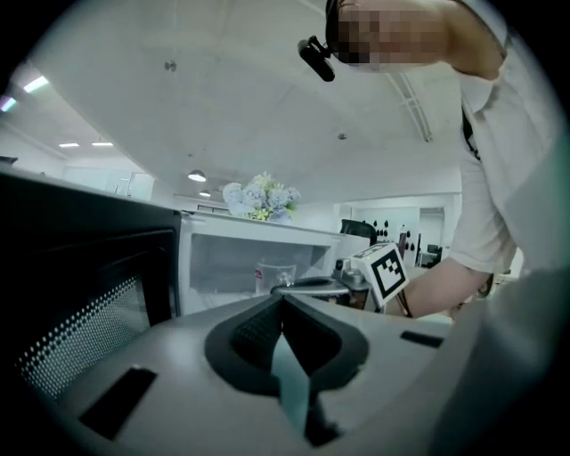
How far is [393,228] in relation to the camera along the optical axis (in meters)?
4.002

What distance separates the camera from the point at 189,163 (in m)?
3.738

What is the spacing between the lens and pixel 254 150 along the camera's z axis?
402.4cm

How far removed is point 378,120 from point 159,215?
11.884ft

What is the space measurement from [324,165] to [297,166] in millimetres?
966

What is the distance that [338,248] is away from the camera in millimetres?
314

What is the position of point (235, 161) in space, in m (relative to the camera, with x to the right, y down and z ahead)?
(-1.874, -2.482, 4.623)

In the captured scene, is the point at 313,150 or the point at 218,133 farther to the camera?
the point at 313,150

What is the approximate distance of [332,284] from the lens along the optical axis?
0.613 feet

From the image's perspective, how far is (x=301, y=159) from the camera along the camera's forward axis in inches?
166.72

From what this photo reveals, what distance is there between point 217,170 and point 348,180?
498.2 cm

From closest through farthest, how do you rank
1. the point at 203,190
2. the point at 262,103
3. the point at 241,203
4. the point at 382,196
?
the point at 241,203 → the point at 262,103 → the point at 382,196 → the point at 203,190

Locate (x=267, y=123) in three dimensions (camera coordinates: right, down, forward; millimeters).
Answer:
(-433, -2576, 2831)

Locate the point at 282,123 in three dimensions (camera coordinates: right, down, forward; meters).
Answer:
(-0.057, -2.536, 2.800)

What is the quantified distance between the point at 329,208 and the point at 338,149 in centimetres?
227.7

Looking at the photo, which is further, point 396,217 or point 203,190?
point 203,190

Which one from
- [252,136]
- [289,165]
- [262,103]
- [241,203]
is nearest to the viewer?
[241,203]

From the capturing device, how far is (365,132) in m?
2.498

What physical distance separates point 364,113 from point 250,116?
251.5 centimetres

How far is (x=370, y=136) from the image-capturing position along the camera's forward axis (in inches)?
101.63

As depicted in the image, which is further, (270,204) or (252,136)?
(252,136)

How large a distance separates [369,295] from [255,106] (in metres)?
3.543

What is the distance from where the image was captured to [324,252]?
0.314 metres
